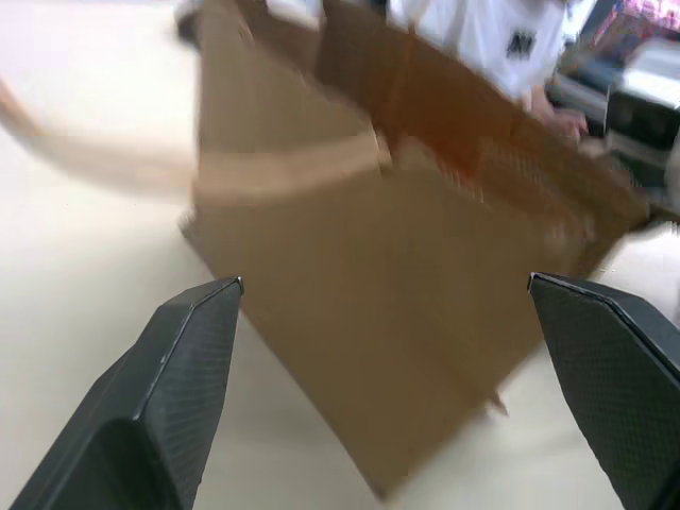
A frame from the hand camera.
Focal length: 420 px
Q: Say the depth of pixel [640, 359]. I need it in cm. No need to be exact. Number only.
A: 6
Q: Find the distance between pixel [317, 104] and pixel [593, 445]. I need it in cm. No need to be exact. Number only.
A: 11
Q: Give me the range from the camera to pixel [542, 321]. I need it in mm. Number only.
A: 96
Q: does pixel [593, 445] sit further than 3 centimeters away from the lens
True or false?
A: true
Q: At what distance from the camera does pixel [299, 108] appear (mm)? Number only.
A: 133
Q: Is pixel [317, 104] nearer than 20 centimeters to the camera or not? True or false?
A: true
